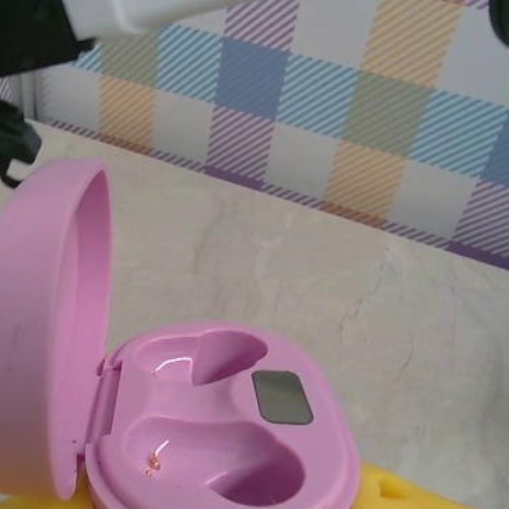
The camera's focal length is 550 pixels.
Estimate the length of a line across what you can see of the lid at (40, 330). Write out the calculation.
Actual span ≈ 4.1 cm
Opposite edges: (28, 494), (53, 162)
Apparent span = √((53 − 28)² + (494 − 162)²) = 333 px
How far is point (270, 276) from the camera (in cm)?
57.5
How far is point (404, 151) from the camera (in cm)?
68.2
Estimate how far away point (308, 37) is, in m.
0.655
